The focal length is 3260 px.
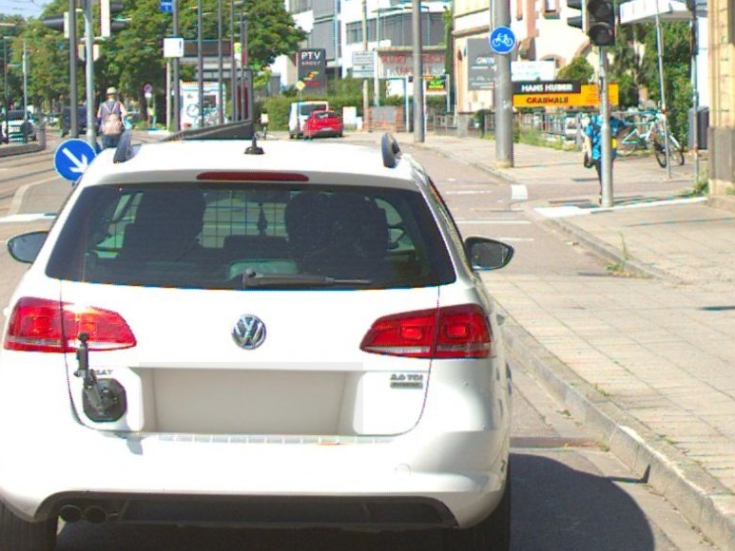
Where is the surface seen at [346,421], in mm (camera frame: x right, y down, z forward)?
(-62, 442, 9948)

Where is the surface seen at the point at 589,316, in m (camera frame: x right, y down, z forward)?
(1.60, 0.29, 23.47)

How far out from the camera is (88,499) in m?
9.78

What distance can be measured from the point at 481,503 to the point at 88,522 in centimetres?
119

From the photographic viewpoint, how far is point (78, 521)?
9.77 m

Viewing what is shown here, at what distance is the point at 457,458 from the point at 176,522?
2.87ft

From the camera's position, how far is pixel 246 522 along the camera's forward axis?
32.0ft

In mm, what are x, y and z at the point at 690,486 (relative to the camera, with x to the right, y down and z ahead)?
(1333, 864, 13481)

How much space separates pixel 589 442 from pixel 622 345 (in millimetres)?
4702

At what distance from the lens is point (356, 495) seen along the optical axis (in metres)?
9.74

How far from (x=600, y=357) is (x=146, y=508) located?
10039mm

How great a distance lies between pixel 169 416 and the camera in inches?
387

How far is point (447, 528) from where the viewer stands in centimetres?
985

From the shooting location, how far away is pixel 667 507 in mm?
13251

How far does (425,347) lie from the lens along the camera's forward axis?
9785mm

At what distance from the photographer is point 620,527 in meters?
12.4
